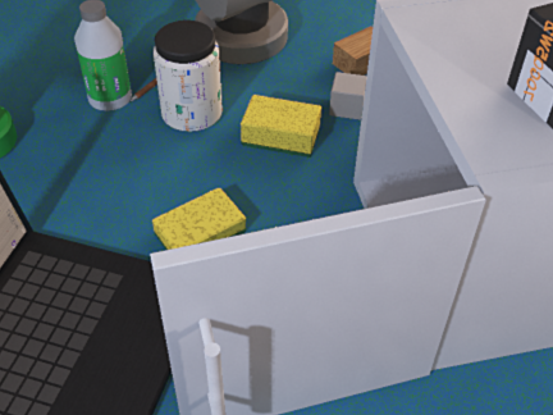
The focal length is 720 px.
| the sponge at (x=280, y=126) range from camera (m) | 0.882 |
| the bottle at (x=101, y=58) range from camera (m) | 0.893 |
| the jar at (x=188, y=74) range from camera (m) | 0.855 |
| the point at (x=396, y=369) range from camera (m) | 0.675 |
